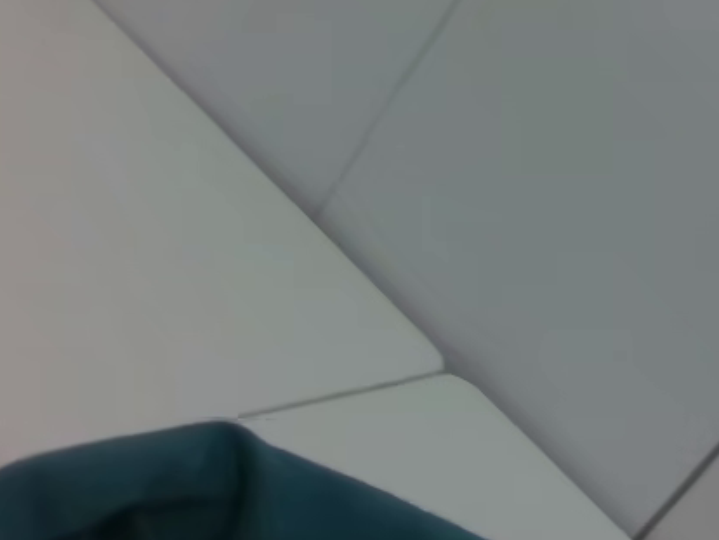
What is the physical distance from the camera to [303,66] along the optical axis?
3.099ft

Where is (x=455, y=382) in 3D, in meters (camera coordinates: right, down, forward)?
(0.076, 0.089, 0.833)

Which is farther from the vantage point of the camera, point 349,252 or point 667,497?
point 349,252

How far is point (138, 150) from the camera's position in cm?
85.9

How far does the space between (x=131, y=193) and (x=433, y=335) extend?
27.1 centimetres

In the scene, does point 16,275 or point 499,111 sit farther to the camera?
point 499,111

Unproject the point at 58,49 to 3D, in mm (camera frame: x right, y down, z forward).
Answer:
(-263, -193, 933)

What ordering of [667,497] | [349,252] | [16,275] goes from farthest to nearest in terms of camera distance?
1. [349,252]
2. [667,497]
3. [16,275]

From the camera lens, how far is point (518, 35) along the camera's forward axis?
829 millimetres

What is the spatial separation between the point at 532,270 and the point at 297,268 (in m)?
0.186

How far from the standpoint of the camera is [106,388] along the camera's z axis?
0.592 metres

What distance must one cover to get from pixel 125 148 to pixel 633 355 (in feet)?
1.398

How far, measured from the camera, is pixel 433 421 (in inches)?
30.08

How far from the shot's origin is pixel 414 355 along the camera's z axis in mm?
831

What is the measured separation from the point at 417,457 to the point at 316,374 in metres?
0.088

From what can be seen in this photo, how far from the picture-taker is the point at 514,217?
83.6 centimetres

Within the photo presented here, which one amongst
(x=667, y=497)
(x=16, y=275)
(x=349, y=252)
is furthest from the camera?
(x=349, y=252)

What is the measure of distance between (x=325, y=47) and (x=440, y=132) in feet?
0.462

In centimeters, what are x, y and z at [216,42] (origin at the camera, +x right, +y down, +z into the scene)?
(-13.5, -21.5, 99.7)

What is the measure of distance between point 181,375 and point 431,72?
0.367 metres

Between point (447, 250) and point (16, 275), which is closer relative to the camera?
point (16, 275)

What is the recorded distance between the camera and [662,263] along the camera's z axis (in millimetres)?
770

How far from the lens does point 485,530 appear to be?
68.2 centimetres
